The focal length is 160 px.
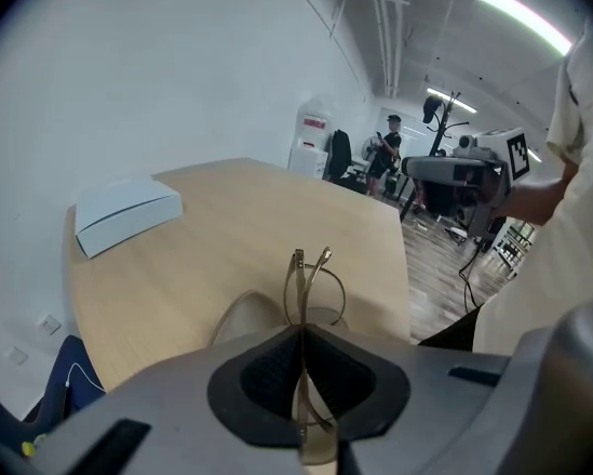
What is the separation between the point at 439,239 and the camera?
249.6 cm

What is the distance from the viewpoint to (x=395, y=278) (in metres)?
0.329

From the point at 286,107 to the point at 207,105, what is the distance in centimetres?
72.3

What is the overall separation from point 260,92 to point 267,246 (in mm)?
1092

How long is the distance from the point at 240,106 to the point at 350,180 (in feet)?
6.489

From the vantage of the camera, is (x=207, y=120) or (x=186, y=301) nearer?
(x=186, y=301)

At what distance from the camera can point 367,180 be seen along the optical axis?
8.325ft

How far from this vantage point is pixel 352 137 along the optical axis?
3061 millimetres

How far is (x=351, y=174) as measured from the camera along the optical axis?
2437mm

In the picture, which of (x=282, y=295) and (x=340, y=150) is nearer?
(x=282, y=295)

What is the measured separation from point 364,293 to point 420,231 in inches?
125.91

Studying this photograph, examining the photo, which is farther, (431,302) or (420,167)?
(431,302)

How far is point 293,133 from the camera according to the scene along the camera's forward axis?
1.365 metres

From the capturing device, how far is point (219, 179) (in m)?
0.609

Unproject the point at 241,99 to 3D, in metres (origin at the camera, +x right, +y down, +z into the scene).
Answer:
(-0.321, -0.807, 0.758)

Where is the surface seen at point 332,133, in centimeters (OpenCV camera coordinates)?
(50.2, -147.8, 206.5)

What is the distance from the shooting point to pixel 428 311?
3.810 feet

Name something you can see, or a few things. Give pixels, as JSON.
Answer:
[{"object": "tan glasses case", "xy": [239, 316]}]
